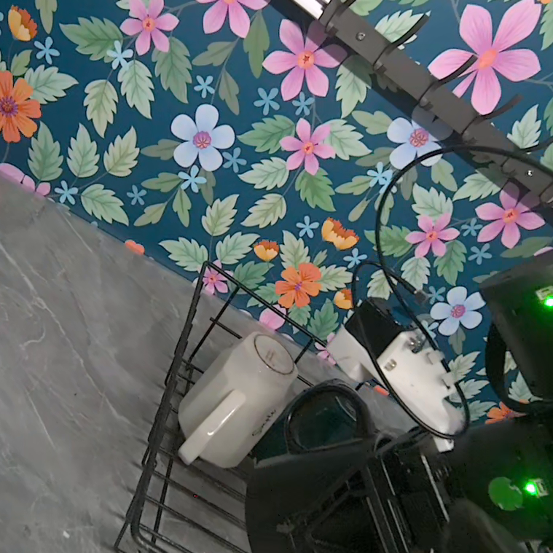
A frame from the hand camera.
> Looking at the white mug, how wide is it? [mm] No need to be exact.
75 mm
> Can u tell how long the white mug is
[mm] No need to be exact.
135 mm
> Let me know the depth of the white mug. [mm] No need to be exact.
438 mm
